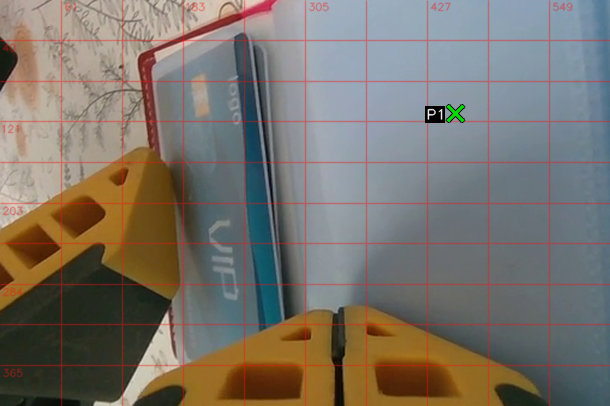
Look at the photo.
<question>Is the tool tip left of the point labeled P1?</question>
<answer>yep</answer>
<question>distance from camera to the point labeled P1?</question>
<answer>7.6 cm</answer>
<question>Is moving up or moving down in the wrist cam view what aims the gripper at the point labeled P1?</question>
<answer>up</answer>
